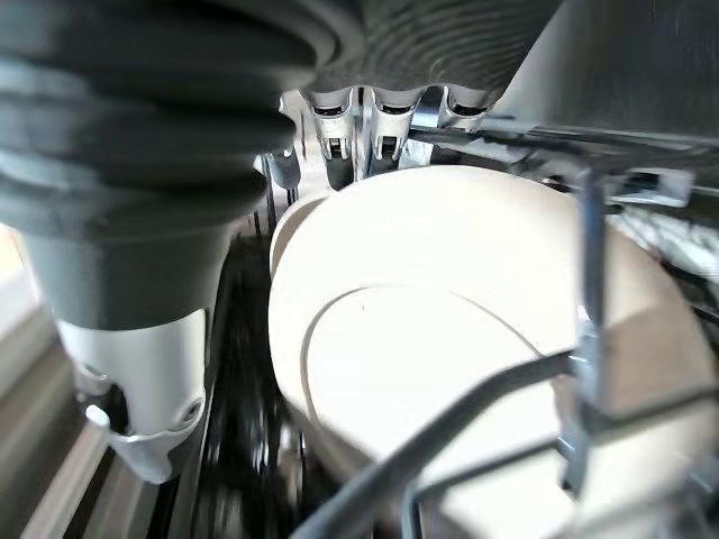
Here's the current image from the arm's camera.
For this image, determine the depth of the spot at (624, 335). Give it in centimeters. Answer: approx. 9.6 cm
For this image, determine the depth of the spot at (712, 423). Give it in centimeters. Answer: approx. 9.4 cm
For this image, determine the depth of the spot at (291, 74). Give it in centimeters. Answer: approx. 6.0 cm
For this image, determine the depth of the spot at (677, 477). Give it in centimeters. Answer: approx. 9.9 cm
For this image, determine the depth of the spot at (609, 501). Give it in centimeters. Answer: approx. 10.8 cm
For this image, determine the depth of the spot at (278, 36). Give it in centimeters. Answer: approx. 5.4 cm
